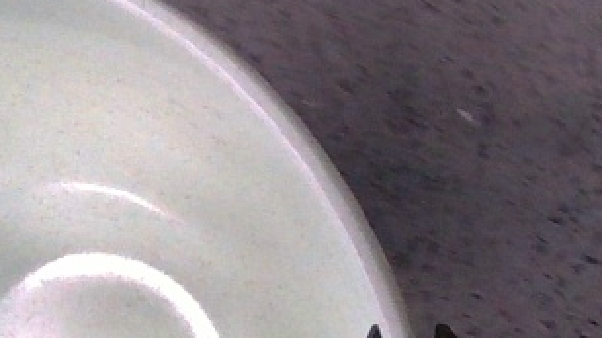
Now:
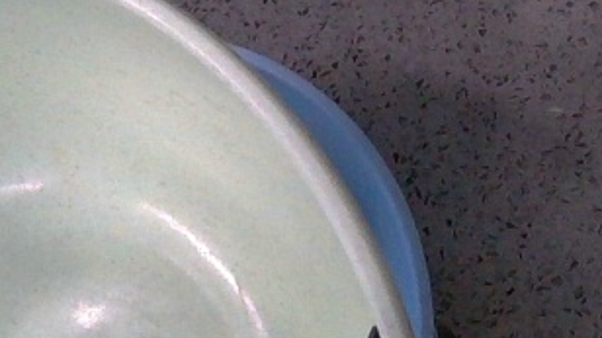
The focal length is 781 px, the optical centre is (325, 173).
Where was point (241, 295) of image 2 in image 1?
moved
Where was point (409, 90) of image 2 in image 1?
out of view
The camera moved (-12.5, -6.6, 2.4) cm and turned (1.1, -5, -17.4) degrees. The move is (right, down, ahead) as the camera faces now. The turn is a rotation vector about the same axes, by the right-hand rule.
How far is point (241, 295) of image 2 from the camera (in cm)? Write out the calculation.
In image 1: it moved, so can't triangulate
Estimated depth ≈ 13.3 cm
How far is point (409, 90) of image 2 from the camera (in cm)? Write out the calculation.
In image 1: out of view, so can't triangulate
Estimated depth ≈ 22.5 cm
